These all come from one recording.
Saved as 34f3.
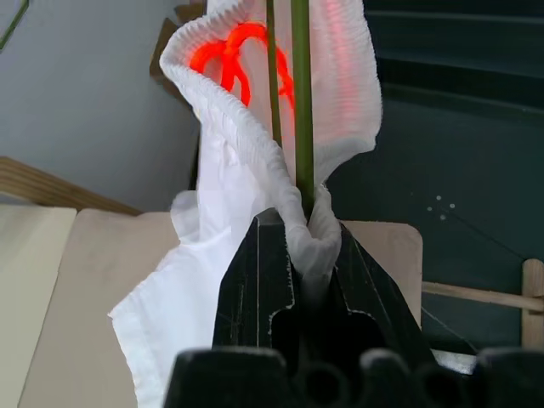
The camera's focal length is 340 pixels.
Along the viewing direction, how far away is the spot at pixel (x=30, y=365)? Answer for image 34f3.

around 0.390 m

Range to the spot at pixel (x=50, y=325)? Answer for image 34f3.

around 0.399 m

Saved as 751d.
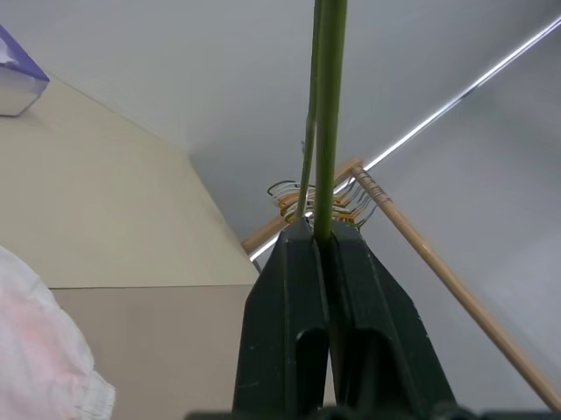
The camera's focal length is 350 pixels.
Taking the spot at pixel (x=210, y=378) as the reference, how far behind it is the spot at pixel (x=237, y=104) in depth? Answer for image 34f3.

around 0.057 m

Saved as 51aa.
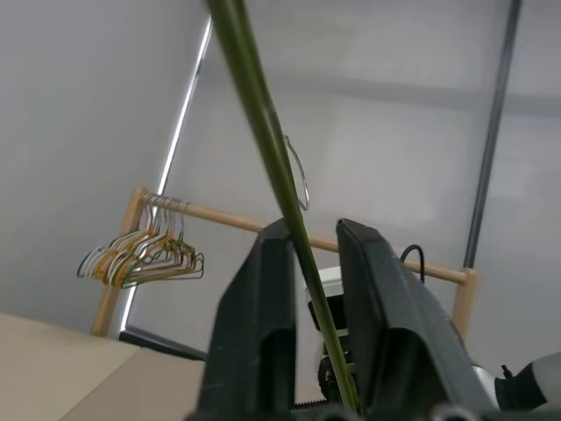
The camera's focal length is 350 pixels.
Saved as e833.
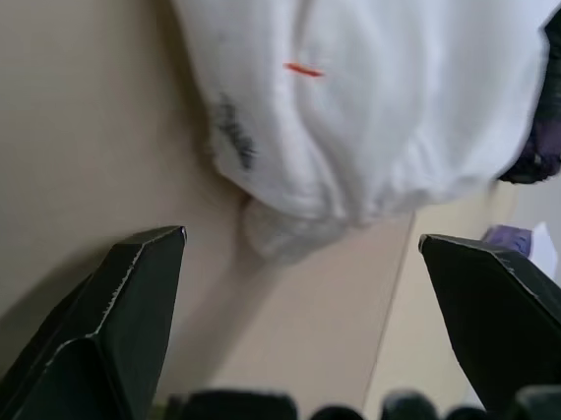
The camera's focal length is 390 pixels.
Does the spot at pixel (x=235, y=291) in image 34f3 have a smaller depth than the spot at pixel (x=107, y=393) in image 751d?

yes

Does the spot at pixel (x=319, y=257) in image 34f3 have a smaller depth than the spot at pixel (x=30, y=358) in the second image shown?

yes

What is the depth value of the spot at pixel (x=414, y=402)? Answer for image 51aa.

around 0.065 m

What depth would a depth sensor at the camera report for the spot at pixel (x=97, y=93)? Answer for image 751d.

around 0.604 m

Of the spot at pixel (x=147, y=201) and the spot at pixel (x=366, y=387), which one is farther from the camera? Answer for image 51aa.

the spot at pixel (x=147, y=201)

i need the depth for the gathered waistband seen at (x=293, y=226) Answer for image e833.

around 0.099 m

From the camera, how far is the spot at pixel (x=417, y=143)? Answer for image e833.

around 0.098 m

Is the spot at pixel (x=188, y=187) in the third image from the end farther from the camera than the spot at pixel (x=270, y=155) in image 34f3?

yes

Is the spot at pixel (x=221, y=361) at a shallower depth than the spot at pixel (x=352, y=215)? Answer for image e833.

no

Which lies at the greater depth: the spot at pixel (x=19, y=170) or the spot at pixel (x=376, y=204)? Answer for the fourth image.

the spot at pixel (x=376, y=204)

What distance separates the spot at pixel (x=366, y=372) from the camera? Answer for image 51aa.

around 0.071 m

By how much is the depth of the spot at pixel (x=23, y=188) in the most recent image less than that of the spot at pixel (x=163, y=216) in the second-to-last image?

0.735 m

